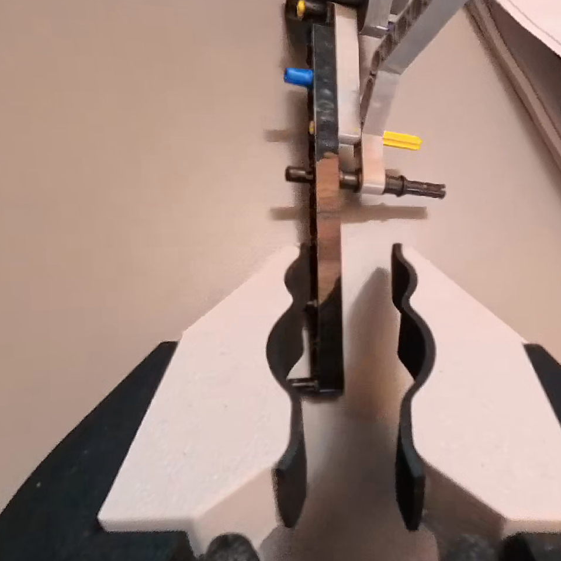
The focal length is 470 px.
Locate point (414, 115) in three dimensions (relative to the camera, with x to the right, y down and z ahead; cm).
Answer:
(5.4, -6.4, 18.0)

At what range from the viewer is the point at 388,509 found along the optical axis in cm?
13.5

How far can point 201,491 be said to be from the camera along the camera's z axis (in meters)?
0.068

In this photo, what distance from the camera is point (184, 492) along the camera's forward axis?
6.8 centimetres

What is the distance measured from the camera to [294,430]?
75 mm

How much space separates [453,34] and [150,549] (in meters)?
0.213

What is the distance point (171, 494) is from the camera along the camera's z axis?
0.068 m

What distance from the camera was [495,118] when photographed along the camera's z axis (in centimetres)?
18.3

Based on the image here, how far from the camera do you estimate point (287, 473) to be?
7.1cm

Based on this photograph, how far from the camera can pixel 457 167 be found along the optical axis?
0.174 metres

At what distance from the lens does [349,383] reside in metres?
0.145

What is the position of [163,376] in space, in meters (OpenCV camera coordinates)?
(-0.020, 0.018, 0.089)

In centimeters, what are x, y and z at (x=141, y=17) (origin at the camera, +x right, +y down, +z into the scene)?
(-4.7, -9.3, 17.9)
